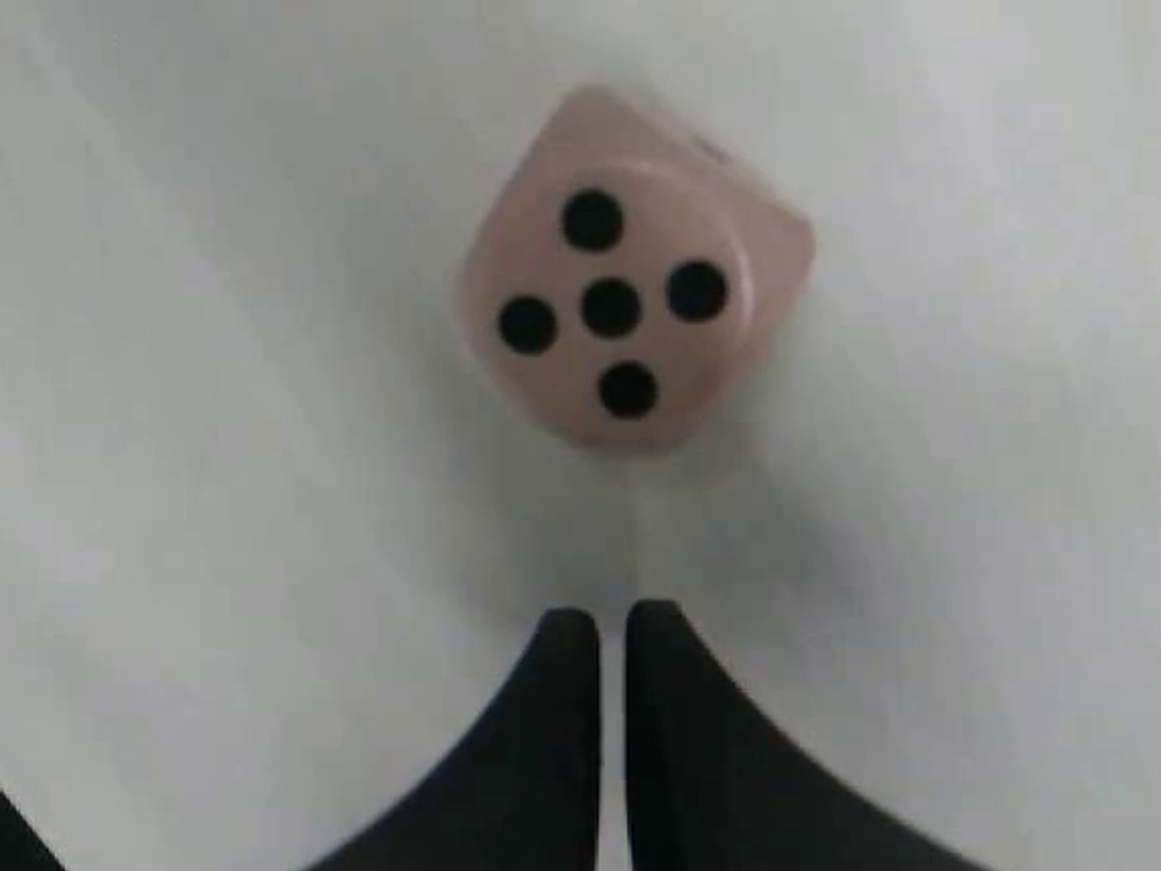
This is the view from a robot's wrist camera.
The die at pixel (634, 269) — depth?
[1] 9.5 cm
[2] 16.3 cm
1
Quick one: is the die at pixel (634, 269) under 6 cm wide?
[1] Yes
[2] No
1
